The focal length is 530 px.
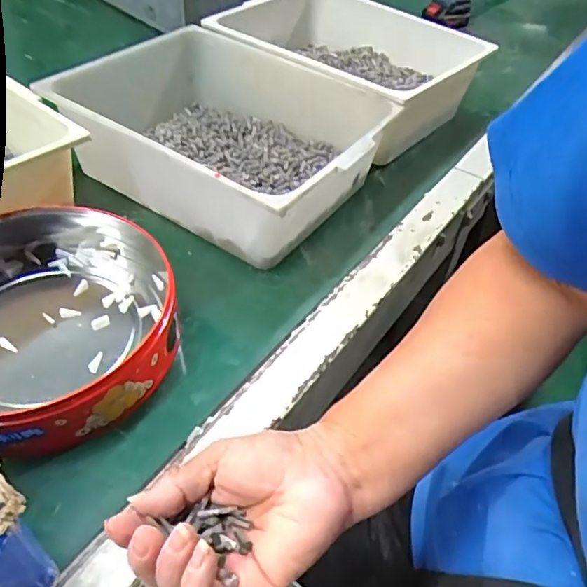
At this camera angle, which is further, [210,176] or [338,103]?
[338,103]

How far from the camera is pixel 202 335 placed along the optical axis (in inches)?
20.72

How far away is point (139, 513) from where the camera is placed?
26.6 centimetres

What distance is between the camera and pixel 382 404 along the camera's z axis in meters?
0.281

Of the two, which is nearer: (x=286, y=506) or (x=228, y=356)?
(x=286, y=506)

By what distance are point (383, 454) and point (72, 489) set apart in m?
0.274

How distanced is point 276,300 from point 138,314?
143 mm

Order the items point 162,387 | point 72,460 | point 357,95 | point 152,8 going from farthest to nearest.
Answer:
point 152,8, point 357,95, point 162,387, point 72,460

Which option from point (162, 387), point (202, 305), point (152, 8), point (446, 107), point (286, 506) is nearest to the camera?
point (286, 506)

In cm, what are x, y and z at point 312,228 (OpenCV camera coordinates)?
(2.3, -8.0, 64.6)

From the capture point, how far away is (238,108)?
31.54 inches

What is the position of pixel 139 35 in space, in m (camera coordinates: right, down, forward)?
(-0.302, -0.505, 1.039)

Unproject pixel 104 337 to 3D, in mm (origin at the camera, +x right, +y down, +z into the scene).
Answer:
(-184, 43, 519)

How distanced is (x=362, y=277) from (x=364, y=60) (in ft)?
1.688

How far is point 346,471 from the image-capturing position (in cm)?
26.5

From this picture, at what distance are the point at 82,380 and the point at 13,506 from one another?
0.660 ft

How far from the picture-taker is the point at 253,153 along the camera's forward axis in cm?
73.2

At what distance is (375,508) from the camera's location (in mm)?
268

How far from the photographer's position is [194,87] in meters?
0.805

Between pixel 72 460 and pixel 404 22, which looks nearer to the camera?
pixel 72 460

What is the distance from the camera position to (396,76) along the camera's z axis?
90.7 centimetres

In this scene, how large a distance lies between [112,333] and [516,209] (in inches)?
15.33

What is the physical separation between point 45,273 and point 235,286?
204 millimetres
